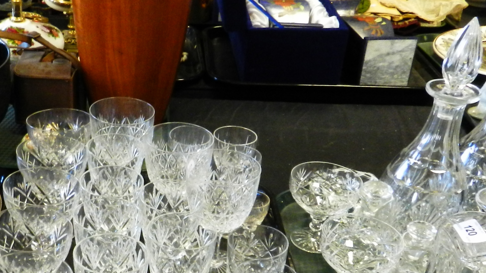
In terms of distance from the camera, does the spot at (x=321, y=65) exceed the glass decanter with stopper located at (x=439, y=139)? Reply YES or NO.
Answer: YES.
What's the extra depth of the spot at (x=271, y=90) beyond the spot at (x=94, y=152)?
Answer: 0.409 m.
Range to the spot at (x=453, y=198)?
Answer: 0.979 m.
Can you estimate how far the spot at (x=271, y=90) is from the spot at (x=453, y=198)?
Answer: 0.553 m.
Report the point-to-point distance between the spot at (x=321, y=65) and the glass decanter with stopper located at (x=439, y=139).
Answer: 0.511 m.
